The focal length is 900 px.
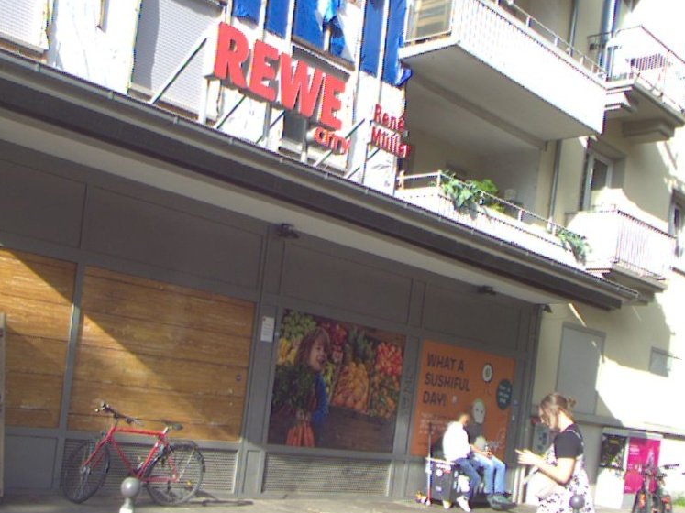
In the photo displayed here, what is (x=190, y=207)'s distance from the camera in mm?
10733

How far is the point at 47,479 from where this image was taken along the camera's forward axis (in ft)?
29.9

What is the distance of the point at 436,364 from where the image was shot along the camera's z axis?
14470 mm

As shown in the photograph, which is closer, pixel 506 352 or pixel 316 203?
pixel 316 203

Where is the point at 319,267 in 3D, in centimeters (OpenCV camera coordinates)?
(-33, 15, 1243)

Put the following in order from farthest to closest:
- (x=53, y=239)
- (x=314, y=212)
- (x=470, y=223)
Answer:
(x=470, y=223)
(x=314, y=212)
(x=53, y=239)

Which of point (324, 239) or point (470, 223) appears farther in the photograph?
point (470, 223)

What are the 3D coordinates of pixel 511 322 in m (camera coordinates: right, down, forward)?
(2.85, 1.13, 16.03)

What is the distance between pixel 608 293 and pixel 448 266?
112 inches

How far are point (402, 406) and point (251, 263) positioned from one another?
12.4ft

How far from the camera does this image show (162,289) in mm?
10419

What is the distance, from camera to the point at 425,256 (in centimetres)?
1321

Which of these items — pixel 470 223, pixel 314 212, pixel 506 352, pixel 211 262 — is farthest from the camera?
pixel 506 352

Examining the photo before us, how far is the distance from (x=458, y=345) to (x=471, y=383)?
0.75 metres

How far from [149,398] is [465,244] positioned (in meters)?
4.46

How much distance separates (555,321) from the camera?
17.4 metres

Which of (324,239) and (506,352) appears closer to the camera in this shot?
(324,239)

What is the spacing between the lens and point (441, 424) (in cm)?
1456

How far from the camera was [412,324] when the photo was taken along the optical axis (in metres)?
14.0

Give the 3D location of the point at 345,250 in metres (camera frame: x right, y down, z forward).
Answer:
(0.02, -0.06, 12.82)

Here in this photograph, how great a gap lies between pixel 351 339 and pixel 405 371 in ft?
4.64

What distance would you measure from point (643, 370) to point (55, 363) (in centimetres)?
1454

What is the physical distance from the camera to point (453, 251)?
465 inches
